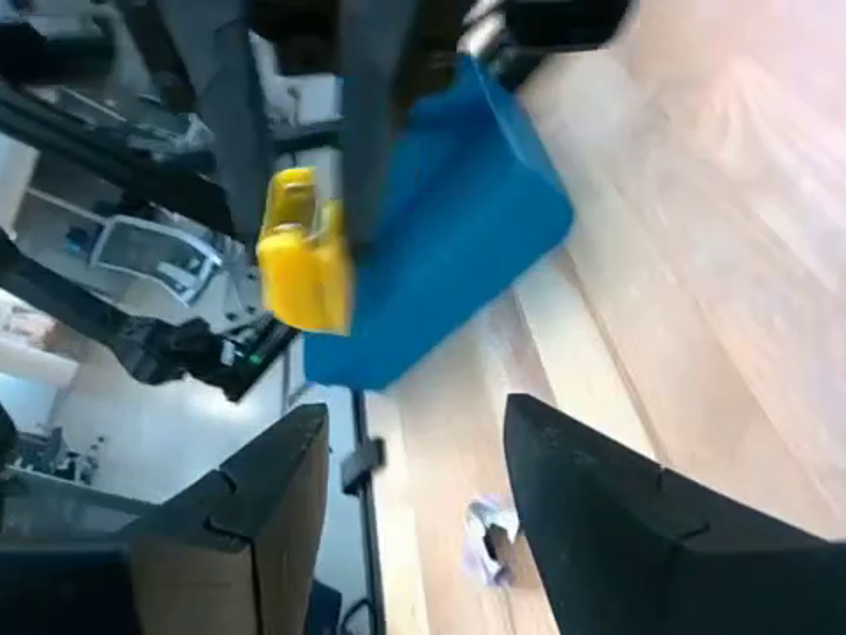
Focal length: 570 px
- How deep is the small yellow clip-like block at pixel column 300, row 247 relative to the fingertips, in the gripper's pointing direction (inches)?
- 0.5 in.
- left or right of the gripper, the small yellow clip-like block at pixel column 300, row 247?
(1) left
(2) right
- (1) left
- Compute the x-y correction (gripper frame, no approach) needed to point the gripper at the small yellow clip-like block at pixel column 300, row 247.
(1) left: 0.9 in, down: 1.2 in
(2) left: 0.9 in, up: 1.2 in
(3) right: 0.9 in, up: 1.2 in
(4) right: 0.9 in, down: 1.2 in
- (2) left: 0.9 in, up: 1.2 in
